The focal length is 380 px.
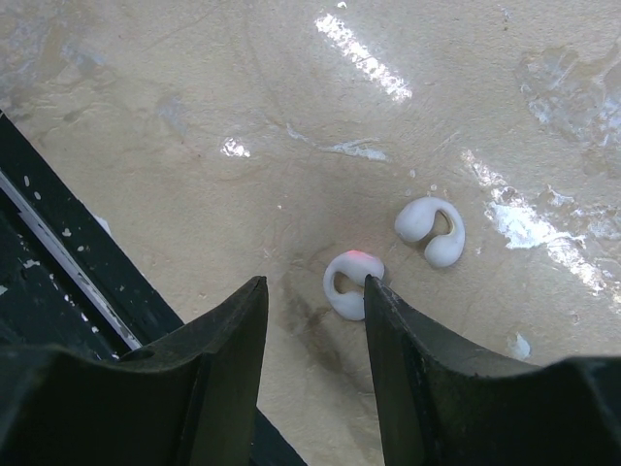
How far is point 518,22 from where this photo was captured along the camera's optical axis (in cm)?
14.0

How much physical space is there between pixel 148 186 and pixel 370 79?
4.57 inches

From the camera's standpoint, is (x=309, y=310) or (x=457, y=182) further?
(x=309, y=310)

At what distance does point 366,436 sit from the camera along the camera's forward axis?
0.551 feet

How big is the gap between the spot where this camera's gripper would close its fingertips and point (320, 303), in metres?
0.022

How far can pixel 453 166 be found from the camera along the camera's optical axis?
0.492 feet

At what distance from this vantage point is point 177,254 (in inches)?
7.32

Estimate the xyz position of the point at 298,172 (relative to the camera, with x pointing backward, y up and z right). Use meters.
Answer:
(-0.167, 0.029, -0.009)

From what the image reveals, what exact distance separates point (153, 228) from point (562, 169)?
0.589 ft

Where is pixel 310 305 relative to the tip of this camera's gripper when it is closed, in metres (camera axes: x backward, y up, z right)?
(-0.021, -0.012, -0.002)

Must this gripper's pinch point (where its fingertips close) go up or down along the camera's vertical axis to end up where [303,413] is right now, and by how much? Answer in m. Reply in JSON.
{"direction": "down", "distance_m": 0.062}

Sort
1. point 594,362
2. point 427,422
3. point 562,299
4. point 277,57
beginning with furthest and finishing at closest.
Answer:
point 277,57, point 562,299, point 427,422, point 594,362

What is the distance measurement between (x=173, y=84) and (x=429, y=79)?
0.117 metres

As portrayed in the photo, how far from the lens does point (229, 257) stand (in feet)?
0.586

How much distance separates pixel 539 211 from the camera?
0.470ft

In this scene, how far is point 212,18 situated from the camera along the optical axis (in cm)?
17.1

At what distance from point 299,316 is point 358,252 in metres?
0.041

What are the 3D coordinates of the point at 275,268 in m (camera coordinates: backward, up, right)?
(-0.173, -0.013, -0.020)

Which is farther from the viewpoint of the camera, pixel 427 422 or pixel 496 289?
pixel 496 289

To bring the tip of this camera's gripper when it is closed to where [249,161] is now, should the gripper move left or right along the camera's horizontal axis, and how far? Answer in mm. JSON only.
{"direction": "left", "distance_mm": 29}

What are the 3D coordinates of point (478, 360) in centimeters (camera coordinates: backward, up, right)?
(-6.8, -2.2, 2.9)

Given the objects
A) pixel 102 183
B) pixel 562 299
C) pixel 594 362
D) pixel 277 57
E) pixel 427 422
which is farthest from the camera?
pixel 102 183

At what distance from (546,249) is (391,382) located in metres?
0.091

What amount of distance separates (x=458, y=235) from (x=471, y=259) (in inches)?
0.52

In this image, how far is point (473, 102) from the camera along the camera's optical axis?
146mm

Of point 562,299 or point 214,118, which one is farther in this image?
point 214,118

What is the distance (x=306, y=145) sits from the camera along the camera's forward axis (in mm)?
165
